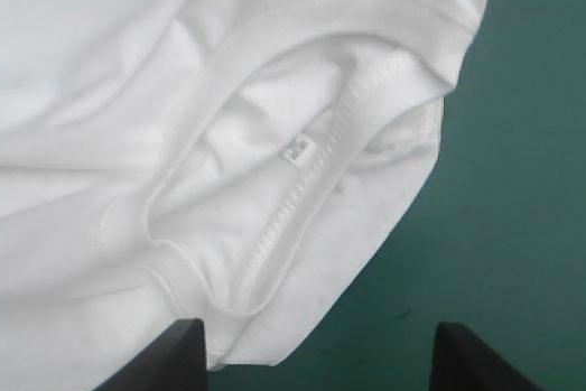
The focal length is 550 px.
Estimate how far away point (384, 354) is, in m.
0.27
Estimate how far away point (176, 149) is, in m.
0.26
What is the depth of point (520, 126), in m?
0.27
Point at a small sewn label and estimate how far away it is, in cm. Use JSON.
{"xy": [299, 150], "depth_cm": 26.4}
